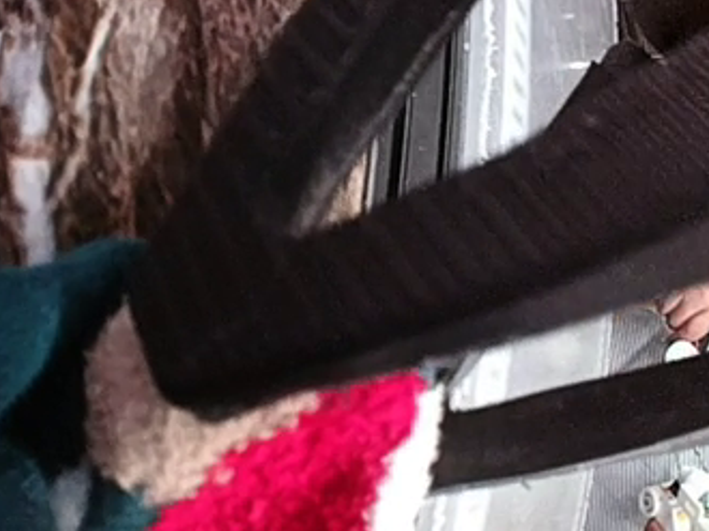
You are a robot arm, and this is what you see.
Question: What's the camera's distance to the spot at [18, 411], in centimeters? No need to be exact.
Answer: Roughly 6 cm

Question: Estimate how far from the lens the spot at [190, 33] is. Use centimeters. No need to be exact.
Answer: Roughly 10 cm

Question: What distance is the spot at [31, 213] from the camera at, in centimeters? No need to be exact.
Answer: Roughly 7 cm

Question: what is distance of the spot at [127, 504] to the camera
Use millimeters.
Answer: Roughly 65 mm

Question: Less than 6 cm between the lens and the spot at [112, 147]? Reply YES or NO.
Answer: NO

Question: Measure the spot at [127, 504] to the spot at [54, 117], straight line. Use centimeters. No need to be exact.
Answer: Roughly 4 cm

